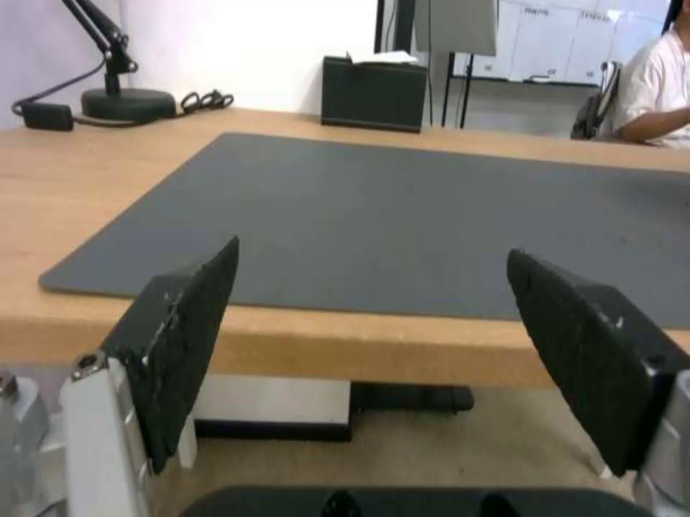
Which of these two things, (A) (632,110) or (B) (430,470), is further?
(A) (632,110)

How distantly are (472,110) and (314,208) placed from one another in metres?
2.974

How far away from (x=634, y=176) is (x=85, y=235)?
2.420 feet

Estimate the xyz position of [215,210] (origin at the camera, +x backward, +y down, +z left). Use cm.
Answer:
(-30.8, -3.3, 11.4)

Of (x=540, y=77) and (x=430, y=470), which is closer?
(x=430, y=470)

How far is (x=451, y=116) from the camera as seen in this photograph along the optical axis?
2.884 m

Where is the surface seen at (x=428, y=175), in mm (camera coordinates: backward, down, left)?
(-459, -82, -110)

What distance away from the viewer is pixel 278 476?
102.5cm

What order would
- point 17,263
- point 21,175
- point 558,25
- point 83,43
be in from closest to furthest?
point 17,263, point 21,175, point 83,43, point 558,25

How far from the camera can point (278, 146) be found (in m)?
0.516

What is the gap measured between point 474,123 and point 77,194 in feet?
10.189

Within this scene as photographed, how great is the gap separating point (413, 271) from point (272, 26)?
26.17 inches

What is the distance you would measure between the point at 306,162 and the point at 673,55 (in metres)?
2.203

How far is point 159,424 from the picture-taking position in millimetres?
82

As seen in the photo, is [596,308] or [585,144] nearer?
[596,308]

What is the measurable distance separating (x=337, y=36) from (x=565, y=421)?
123.7 cm

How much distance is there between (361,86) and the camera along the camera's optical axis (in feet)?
2.210

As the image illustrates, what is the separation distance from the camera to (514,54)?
105.58 inches

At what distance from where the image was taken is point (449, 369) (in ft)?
0.663

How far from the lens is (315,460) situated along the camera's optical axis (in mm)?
1065

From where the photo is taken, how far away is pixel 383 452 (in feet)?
3.611

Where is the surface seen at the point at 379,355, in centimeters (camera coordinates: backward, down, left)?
(-20.0, 4.1, -2.0)

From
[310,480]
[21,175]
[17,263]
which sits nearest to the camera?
[17,263]
